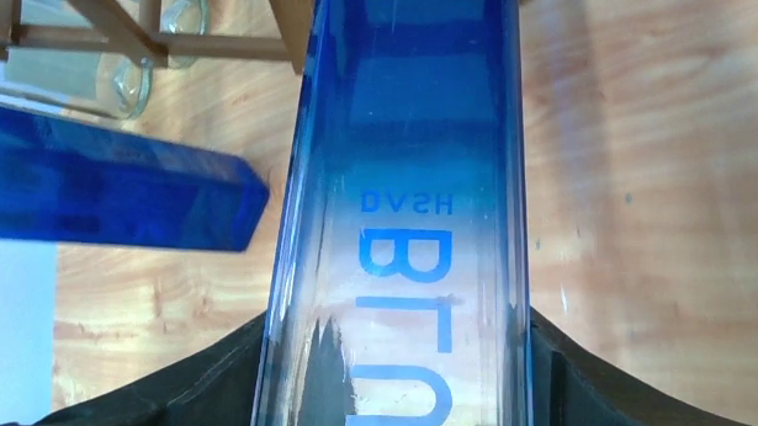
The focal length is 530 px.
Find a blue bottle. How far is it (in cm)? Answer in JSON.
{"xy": [21, 175], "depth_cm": 29.2}
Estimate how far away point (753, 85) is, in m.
0.195
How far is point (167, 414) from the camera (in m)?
0.076
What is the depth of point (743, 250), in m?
0.193
